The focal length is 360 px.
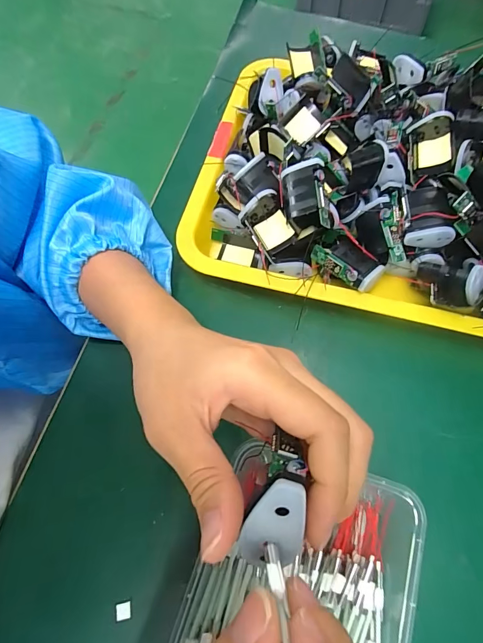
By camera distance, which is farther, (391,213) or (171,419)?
(391,213)

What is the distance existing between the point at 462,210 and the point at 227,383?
211 millimetres

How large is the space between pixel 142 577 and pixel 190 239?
0.239 meters

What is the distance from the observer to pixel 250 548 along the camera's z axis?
0.129 meters

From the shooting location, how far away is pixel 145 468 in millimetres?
259

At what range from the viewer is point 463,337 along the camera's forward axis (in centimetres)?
27.7

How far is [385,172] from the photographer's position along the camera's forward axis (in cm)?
29.0

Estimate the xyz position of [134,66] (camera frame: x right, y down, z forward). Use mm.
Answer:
(-453, -1100, 1605)

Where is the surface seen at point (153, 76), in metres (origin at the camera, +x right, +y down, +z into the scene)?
(-0.368, -1.051, 1.589)

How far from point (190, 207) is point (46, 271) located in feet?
0.398

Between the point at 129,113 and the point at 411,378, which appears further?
the point at 129,113

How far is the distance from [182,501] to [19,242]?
0.706ft

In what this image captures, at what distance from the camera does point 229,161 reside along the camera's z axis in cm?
31.8

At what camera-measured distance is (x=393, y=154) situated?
0.280 metres

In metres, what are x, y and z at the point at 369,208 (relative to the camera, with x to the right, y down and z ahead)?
(0.103, -0.090, 0.280)

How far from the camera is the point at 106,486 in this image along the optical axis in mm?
259

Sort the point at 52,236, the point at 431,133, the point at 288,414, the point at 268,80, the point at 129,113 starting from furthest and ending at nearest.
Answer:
the point at 129,113, the point at 268,80, the point at 431,133, the point at 52,236, the point at 288,414

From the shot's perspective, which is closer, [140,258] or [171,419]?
[171,419]

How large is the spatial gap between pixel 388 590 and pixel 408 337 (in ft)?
0.558

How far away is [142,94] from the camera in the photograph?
5.317 feet

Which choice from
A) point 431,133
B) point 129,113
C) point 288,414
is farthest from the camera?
point 129,113

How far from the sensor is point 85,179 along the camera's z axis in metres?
0.264

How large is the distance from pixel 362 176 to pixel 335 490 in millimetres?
246
